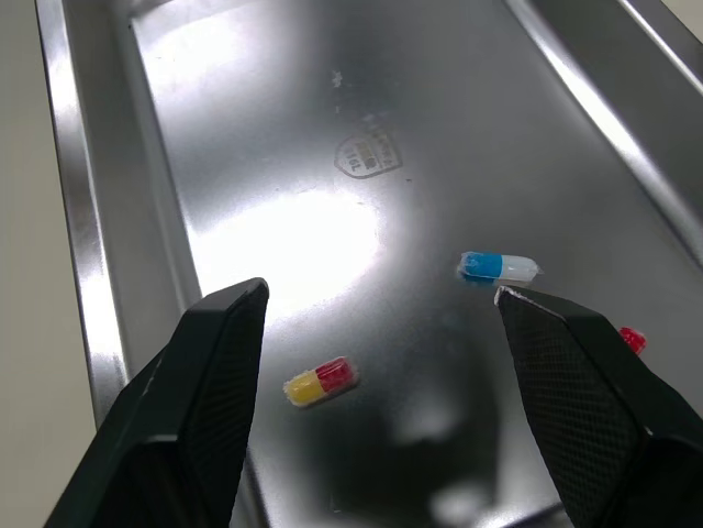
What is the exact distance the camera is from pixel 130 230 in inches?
5.51

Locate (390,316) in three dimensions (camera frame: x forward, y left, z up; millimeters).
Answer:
(140, -12, -16)

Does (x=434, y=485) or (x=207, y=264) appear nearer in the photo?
(x=434, y=485)

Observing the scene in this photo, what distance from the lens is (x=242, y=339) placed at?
0.080 metres

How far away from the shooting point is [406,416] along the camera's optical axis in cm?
12.8

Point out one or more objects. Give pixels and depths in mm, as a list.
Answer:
- blue-white capsule [501, 266]: 142 mm
- red-yellow capsule [320, 380]: 128 mm

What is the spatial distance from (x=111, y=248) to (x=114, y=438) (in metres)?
0.092

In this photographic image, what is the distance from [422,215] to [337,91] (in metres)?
0.065

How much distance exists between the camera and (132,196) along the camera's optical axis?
0.147 meters

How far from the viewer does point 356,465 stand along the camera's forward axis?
0.124 m

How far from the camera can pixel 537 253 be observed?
0.477 feet

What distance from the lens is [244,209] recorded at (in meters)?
0.157

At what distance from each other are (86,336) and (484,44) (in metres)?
0.184

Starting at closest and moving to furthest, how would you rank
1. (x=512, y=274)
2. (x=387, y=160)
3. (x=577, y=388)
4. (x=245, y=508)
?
1. (x=577, y=388)
2. (x=245, y=508)
3. (x=512, y=274)
4. (x=387, y=160)

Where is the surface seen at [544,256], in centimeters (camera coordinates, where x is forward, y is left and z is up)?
(14.5, -6.5, 0.3)

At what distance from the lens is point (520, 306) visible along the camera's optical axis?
0.091 meters

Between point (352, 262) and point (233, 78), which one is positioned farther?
point (233, 78)

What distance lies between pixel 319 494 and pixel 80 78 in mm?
168
